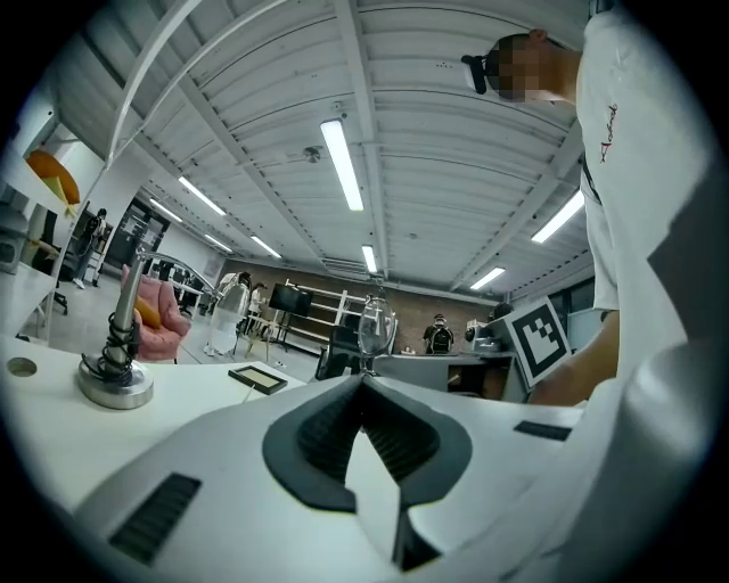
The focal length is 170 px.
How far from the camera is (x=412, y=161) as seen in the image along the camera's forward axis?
1.638m

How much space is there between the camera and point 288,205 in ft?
9.691

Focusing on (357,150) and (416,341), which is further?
(416,341)

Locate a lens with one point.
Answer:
(376, 325)

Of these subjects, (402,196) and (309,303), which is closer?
(402,196)

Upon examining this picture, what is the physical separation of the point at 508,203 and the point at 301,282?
4869mm

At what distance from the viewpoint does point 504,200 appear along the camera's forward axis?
1.691m

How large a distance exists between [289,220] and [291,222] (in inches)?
2.41

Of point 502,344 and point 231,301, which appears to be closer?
point 502,344

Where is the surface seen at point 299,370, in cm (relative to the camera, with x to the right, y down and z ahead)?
(-111.7, 145.1, 274.7)

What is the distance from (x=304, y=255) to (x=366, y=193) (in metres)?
2.932

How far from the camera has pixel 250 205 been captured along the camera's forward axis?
3105 mm

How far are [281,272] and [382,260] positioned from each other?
3025mm

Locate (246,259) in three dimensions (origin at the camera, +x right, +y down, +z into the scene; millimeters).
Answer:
(-3810, -966, 4981)

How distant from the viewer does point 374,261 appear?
3.722 m

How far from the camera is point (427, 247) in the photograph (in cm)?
329.0

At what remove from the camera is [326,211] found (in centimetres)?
293.6

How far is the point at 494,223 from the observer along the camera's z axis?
2.110m
